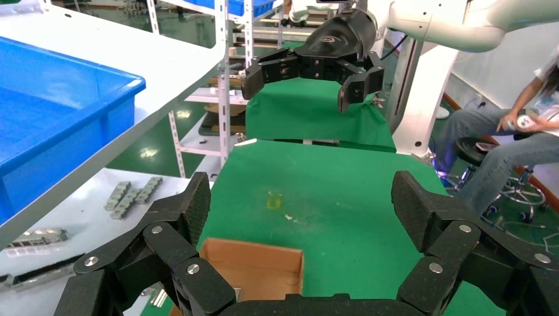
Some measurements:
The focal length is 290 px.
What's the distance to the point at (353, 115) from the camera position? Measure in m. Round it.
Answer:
approximately 1.37 meters
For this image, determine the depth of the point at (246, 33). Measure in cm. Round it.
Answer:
approximately 130 centimeters
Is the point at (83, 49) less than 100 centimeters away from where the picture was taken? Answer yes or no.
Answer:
yes
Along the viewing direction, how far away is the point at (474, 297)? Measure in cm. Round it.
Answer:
approximately 51 centimeters
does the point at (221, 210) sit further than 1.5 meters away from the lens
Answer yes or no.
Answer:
no
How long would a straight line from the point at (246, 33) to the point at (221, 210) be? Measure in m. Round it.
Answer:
approximately 0.94 meters
